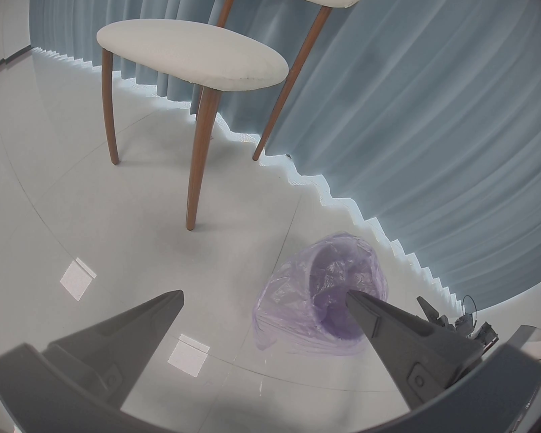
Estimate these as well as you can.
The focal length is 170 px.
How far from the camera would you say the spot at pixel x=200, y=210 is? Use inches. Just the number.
21.2
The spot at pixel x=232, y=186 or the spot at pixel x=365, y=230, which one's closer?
spot at pixel x=232, y=186
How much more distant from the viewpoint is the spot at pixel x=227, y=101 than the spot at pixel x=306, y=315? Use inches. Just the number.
15.6
